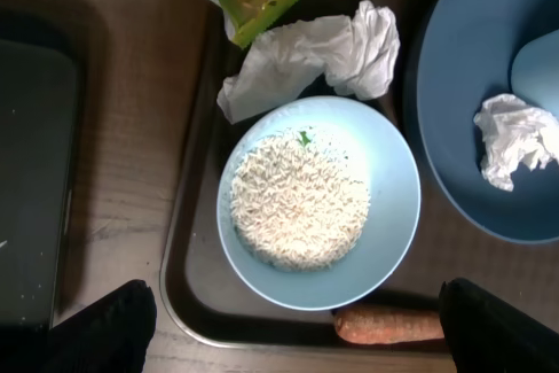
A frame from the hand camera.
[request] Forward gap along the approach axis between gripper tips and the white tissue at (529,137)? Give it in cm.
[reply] 16.7 cm
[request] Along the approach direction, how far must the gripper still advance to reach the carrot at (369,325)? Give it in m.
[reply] 0.105 m
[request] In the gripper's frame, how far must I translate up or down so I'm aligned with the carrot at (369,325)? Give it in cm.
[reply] down 13.1 cm
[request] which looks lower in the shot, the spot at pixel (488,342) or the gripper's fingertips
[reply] the spot at pixel (488,342)
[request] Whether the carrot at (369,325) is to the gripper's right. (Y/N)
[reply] Y
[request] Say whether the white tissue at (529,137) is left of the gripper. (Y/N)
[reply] N
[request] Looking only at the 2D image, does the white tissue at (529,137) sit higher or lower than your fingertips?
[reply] higher
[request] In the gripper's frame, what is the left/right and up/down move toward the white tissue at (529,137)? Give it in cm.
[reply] right 16.2 cm, then down 2.1 cm
